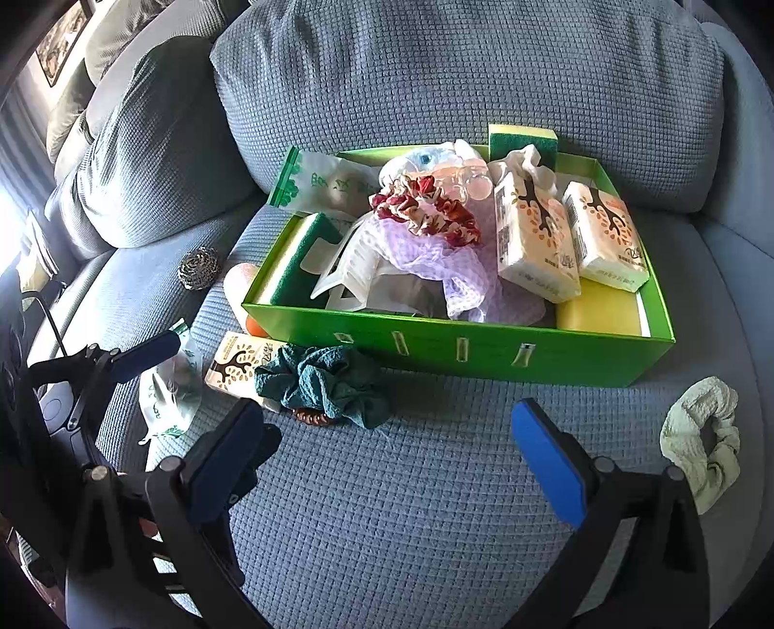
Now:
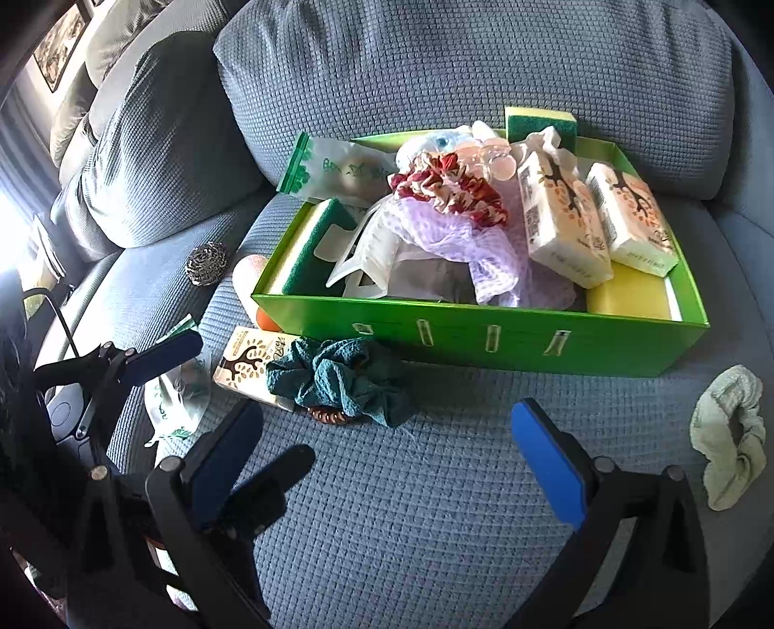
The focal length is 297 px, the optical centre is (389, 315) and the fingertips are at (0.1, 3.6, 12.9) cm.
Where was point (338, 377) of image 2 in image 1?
[320, 382]
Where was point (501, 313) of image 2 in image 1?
[469, 327]
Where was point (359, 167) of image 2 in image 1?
[346, 182]
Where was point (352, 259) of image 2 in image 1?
[335, 273]
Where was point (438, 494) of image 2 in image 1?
[411, 492]
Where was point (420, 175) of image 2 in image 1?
[397, 199]
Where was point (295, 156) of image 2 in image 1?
[285, 170]
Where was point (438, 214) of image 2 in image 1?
[412, 235]
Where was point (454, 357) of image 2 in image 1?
[428, 365]
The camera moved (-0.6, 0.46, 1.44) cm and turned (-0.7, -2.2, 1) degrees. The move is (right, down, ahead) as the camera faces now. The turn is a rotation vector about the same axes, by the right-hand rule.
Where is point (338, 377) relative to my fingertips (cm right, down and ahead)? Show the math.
In image 1: (320, 382)
Lens distortion: small
Corrected for the turn = (320, 382) rotated by (0.7, 2.2, -1) degrees = (333, 379)
Parallax in x = 333 − 338 = -5 px, too small to triangulate
Estimated depth ≈ 15.6 cm
Right of the camera = (x − centre x) × depth / focal length = (338 − 389) × 15.6 / 297 = -2.7 cm
Down from the camera = (y − centre y) × depth / focal length = (377 − 315) × 15.6 / 297 = 3.3 cm
From the fingertips = (right, down, depth) − fingertips = (-2.7, 3.3, 15.6) − (0.1, 3.6, 12.9) = (-2.8, -0.3, 2.7) cm
Would closing now pinch that exact spot? no
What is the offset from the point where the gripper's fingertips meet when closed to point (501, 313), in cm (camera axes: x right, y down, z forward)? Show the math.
In image 1: (469, 327)
Lens distortion: too large to triangulate
Estimated depth ≈ 12.7 cm
Right of the camera ≈ 5.1 cm
Down from the camera ≈ -0.1 cm
From the fingertips = (right, down, depth) − fingertips = (5.1, -0.1, 12.7) − (0.1, 3.6, 12.9) = (5.0, -3.7, -0.2) cm
Would closing now pinch that exact spot? no
